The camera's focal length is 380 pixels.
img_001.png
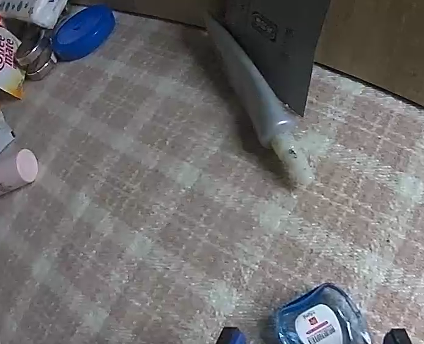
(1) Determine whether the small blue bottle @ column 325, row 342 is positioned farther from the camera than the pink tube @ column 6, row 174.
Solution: no
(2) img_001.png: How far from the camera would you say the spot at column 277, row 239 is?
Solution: 6.3 inches
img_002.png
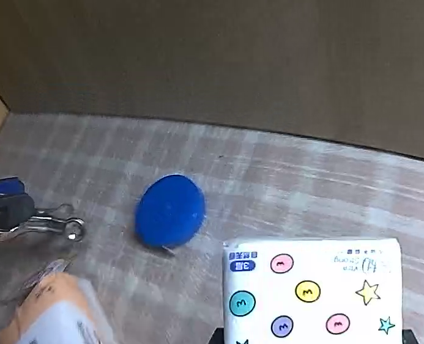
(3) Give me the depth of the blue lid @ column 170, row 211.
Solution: 10.1 inches
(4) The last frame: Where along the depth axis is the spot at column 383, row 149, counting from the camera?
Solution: 8.4 inches
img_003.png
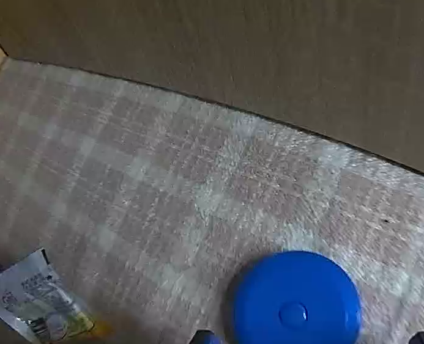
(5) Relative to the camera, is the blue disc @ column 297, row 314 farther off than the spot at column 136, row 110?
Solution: no
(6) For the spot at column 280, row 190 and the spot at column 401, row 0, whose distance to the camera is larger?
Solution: the spot at column 280, row 190
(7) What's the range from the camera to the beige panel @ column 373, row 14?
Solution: 3.1 inches
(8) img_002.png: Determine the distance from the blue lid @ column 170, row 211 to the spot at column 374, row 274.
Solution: 7.0 inches
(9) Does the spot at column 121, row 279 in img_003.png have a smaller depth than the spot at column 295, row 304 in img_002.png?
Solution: no
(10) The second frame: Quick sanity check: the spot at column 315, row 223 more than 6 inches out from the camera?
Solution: yes
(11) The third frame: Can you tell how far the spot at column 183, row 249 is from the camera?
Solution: 6.1 inches
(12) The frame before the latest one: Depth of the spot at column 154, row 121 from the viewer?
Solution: 12.4 inches
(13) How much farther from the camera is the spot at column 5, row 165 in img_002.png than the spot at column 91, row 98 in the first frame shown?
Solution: 7.1 inches
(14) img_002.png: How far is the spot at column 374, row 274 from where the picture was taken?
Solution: 3.7 inches
